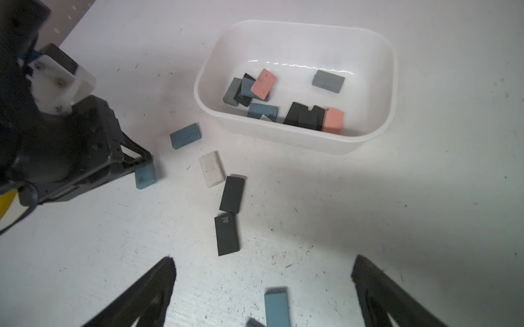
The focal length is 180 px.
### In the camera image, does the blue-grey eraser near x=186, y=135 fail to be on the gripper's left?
No

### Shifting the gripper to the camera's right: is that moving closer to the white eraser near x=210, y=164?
No

